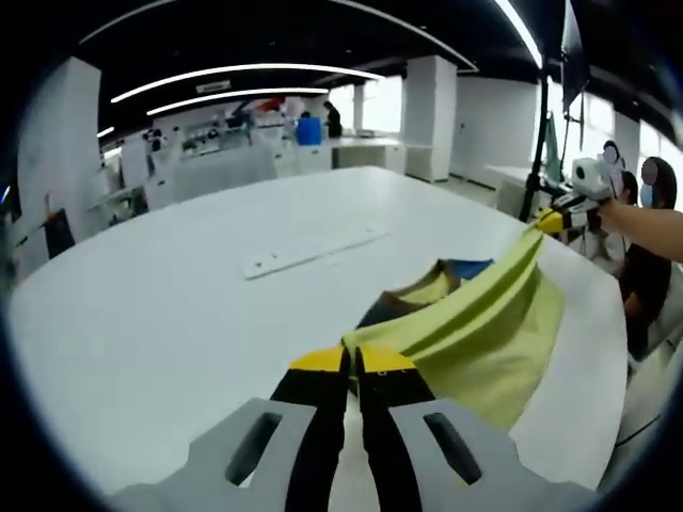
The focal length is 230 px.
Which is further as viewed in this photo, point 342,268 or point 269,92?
point 269,92

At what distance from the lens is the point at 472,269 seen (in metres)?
0.34

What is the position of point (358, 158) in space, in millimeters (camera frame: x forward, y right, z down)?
(3123, 115, -1371)

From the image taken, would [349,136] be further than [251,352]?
Yes

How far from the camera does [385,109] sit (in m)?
4.66

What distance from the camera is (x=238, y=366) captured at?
0.20 meters

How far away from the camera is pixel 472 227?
0.51m

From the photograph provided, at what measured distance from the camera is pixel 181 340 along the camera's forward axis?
0.21 meters

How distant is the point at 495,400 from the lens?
127 millimetres

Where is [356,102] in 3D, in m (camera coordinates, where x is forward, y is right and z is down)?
(5.288, 0.187, -4.117)

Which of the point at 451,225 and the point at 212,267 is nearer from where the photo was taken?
the point at 212,267

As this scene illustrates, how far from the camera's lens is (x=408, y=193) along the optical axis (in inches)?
27.81

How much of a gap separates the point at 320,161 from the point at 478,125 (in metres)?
3.52

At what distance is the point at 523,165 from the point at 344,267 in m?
4.57

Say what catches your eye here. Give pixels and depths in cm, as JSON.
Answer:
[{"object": "thin white strip", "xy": [312, 250], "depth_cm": 40.0}, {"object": "garment", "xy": [470, 331], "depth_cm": 16.8}, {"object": "white table", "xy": [161, 309], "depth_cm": 24.3}]

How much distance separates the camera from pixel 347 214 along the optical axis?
53.6 centimetres

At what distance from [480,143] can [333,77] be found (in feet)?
14.17

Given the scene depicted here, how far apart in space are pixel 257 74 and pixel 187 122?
7.452 feet
